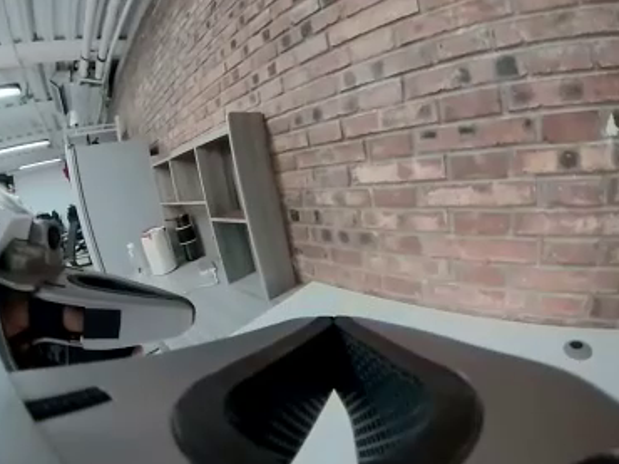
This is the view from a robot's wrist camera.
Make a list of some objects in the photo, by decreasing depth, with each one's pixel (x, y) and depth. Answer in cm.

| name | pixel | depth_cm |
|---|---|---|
| black coffee maker | [186, 233] | 121.0 |
| grey wooden shelf | [225, 178] | 92.1 |

